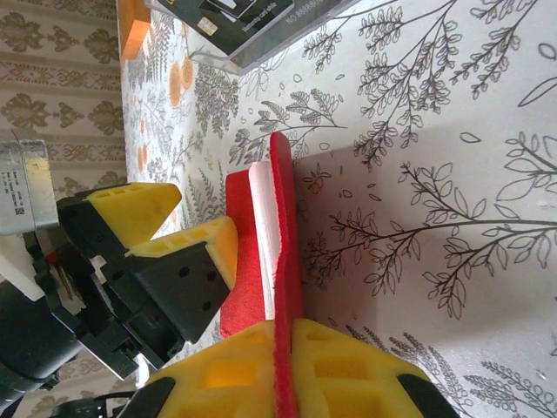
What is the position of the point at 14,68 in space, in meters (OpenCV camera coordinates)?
(-0.478, -0.251, 0.602)

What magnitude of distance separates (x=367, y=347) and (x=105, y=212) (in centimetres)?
21.6

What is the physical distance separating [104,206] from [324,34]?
183mm

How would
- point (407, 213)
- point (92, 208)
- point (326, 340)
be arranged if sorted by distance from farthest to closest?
point (92, 208) > point (407, 213) > point (326, 340)

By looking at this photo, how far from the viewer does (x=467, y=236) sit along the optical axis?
9.2 cm

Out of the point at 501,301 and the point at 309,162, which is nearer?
the point at 501,301

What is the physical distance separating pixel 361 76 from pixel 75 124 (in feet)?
2.27

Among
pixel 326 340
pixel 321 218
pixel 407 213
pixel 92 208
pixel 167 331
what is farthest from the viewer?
pixel 92 208

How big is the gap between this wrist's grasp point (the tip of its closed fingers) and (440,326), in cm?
4.7

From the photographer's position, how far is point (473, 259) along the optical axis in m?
0.09

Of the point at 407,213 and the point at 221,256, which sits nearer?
the point at 407,213

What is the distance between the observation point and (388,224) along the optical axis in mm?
116

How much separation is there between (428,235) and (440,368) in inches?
1.59

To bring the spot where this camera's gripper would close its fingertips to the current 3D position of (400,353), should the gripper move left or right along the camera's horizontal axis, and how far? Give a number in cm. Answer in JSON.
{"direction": "right", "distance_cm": 3.9}

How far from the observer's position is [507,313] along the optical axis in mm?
84

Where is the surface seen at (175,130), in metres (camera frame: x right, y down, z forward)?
(-0.103, -0.077, 0.331)

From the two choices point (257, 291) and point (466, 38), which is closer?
point (466, 38)

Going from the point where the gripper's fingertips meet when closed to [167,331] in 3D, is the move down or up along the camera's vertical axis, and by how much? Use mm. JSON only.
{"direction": "down", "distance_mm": 30}

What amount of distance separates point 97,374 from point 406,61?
2.617 ft

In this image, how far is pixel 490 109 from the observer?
0.279 feet

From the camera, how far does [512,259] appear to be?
0.08 m

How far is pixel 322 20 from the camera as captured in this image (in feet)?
0.45

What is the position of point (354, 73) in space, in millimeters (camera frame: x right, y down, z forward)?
(27, -49, 124)

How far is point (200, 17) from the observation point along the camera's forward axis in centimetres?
16.5

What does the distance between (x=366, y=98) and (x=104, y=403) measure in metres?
0.48

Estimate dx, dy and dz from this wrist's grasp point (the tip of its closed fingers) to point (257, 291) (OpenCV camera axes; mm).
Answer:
(-14, 8, 88)

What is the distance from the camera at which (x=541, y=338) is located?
79 millimetres
